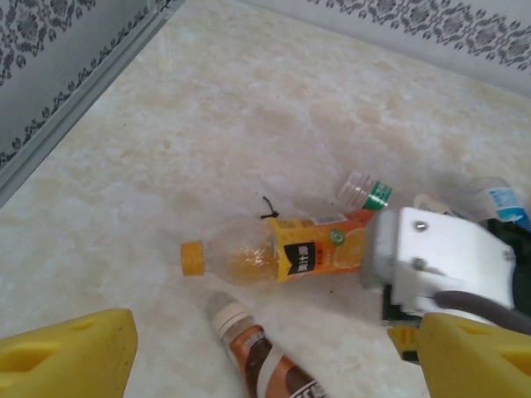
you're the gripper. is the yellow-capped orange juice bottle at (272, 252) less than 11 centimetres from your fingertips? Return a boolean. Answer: False
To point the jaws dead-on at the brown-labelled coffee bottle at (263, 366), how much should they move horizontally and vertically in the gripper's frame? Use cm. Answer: Left 1.0 centimetres, down 15.5 centimetres.
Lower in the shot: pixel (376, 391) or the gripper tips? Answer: Pixel (376, 391).
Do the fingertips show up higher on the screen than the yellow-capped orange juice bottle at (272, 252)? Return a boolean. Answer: False.
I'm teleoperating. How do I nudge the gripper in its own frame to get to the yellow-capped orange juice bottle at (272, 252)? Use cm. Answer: Left 0.4 centimetres, down 9.9 centimetres, forward 18.2 centimetres.
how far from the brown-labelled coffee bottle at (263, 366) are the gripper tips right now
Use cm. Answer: 19.1 centimetres.
